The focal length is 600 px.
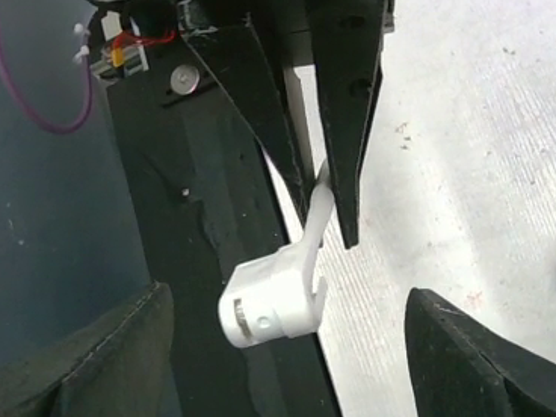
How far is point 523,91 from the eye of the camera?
0.453 m

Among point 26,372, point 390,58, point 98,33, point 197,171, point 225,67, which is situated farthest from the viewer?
point 98,33

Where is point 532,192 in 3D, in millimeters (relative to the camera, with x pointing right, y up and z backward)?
(190, 12, -437)

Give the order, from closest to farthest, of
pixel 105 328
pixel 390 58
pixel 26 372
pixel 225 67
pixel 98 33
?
pixel 26 372
pixel 105 328
pixel 225 67
pixel 390 58
pixel 98 33

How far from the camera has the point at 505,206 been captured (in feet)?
1.454

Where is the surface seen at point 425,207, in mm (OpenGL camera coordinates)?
(116, 0, -465)

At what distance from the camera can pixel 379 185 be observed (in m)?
0.482

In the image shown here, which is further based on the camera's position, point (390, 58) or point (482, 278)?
point (390, 58)

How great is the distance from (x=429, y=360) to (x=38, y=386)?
0.075 metres

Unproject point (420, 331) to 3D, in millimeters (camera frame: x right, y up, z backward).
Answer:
(31, -27, -129)

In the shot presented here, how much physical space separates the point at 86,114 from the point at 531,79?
413 millimetres

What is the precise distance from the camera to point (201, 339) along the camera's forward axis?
20.26 inches

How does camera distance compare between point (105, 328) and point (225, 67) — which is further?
point (225, 67)

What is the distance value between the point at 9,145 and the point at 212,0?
534 mm

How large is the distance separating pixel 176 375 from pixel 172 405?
0.026 meters

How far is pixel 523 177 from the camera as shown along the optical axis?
44.2 cm

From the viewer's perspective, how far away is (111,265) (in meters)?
0.563

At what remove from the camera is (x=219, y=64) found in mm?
187

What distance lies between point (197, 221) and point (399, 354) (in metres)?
0.211

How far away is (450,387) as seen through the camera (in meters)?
0.104

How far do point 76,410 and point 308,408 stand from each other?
410 millimetres

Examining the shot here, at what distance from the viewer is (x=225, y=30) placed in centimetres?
17.3

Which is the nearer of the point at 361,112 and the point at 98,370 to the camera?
the point at 98,370
